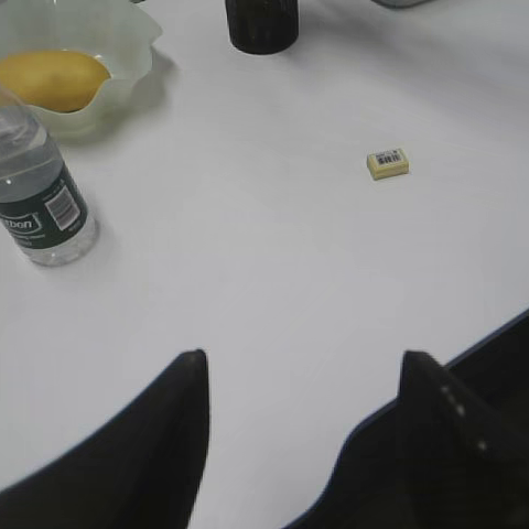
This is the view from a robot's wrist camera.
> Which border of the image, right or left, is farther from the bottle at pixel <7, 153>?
right
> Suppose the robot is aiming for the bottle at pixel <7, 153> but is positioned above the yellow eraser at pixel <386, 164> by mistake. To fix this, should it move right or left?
left
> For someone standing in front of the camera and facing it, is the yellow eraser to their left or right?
left
